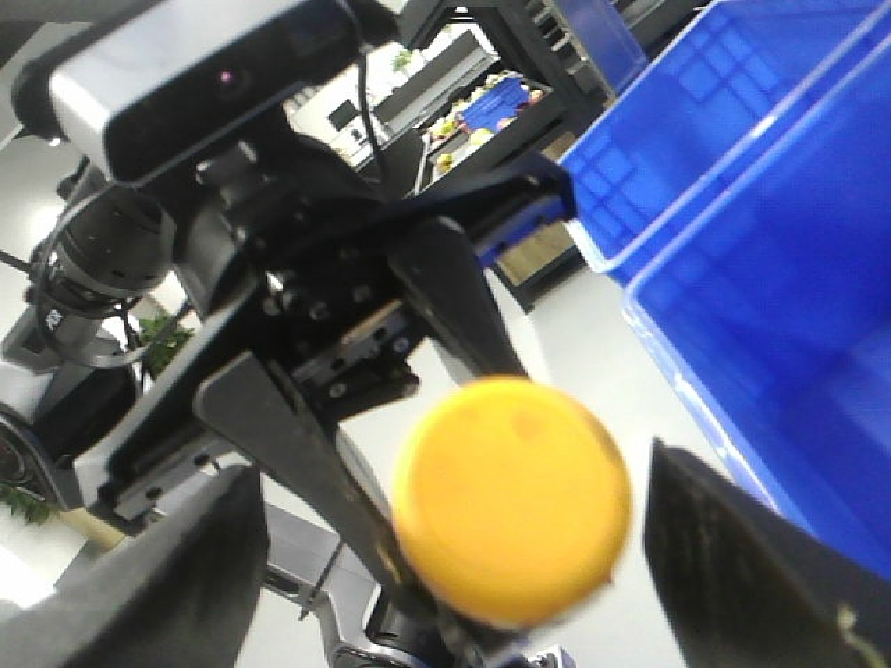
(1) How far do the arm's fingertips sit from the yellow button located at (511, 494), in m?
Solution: 0.016 m
